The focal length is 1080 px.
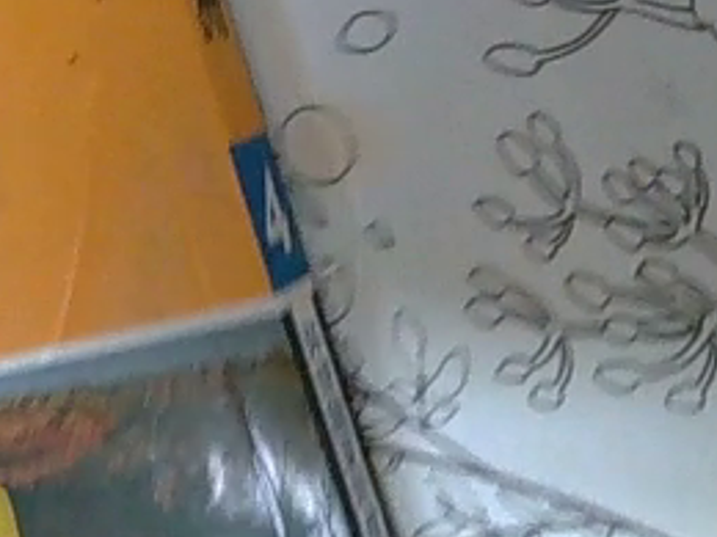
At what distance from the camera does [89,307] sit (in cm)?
12.0

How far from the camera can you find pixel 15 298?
124mm

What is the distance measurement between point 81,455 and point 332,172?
0.043 meters

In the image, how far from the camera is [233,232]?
0.368 ft

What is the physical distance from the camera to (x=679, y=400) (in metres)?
0.108

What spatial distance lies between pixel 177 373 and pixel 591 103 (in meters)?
0.052

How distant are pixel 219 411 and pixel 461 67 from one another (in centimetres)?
4.4

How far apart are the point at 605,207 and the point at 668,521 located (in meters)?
0.033

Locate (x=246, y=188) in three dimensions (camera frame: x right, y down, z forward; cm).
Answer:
(-1.2, -0.8, 11.2)

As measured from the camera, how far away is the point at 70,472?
4.99 inches

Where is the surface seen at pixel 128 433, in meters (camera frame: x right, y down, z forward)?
(-0.025, 0.018, 0.122)

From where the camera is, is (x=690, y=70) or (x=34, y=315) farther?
(x=34, y=315)

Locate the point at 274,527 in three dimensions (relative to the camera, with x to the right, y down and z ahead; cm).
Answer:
(-0.9, 2.7, 11.9)

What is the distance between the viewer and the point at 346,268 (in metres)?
0.119

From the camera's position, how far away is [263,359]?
11.5 centimetres

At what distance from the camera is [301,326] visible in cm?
11.7

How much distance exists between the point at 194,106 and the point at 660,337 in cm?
5.2

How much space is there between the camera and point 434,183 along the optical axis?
112 mm
